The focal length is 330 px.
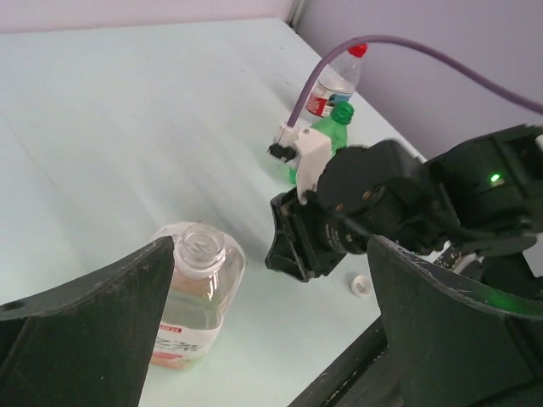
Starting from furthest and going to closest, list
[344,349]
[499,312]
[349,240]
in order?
[344,349] → [349,240] → [499,312]

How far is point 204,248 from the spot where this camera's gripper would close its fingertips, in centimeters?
6.4

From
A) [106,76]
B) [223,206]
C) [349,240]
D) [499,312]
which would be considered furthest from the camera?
[106,76]

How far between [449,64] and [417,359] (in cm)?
75.8

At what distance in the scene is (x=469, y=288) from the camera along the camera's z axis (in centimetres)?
9.0

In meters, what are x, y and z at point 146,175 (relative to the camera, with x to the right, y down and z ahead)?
(-0.183, -0.044, 0.472)

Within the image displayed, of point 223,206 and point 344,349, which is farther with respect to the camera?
point 223,206

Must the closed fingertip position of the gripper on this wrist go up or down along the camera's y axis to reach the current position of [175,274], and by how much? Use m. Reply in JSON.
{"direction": "down", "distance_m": 0.024}

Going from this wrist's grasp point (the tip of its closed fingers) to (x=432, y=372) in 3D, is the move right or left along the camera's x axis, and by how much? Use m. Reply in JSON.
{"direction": "right", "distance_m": 0.045}

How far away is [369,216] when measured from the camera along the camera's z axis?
0.233 m

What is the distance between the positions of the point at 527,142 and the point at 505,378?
219mm

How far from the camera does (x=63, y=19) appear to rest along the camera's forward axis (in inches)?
22.30

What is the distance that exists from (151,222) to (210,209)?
0.274ft

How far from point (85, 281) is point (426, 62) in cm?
81.2

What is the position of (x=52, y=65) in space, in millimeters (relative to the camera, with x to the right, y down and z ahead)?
(-357, -226, 527)

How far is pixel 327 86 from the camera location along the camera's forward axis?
602 mm

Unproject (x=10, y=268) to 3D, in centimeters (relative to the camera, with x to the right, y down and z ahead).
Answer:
(-28.2, 6.7, 35.0)

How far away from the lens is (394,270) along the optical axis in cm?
11.7

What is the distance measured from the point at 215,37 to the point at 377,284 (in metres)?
0.738

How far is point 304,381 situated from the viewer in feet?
1.267

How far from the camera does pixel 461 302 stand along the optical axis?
79 mm

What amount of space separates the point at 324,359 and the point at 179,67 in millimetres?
561

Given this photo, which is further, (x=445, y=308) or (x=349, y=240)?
(x=349, y=240)

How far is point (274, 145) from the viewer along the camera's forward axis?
1.086 feet

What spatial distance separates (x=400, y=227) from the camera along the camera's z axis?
252 mm

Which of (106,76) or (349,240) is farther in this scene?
(106,76)

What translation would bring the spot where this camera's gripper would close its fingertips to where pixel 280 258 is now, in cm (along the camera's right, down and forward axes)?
(0.9, 4.4, 24.4)
